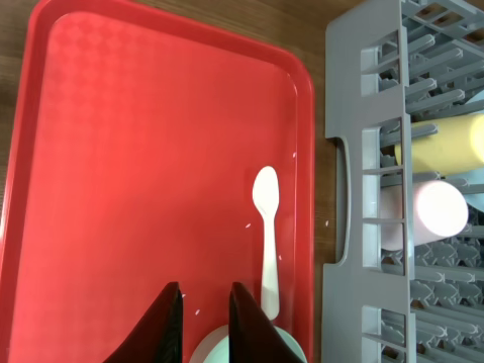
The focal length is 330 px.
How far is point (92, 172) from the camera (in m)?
0.292
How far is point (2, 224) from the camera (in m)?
0.248
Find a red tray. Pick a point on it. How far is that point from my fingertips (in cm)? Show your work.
Where the fingertips would meet: pixel (205, 298), depth ≈ 9.5 cm
Red tray: pixel (137, 152), depth ≈ 31.0 cm
Ahead = object depth − fingertip depth = 31.0 − 9.5 = 21.5 cm
Right of the fingertips ≈ -6.6 cm
Down from the fingertips ≈ -6.3 cm
Total distance = √(ahead² + right² + down²) = √(21.5² + (-6.6)² + (-6.3)²) = 23.4 cm
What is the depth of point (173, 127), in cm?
32.6
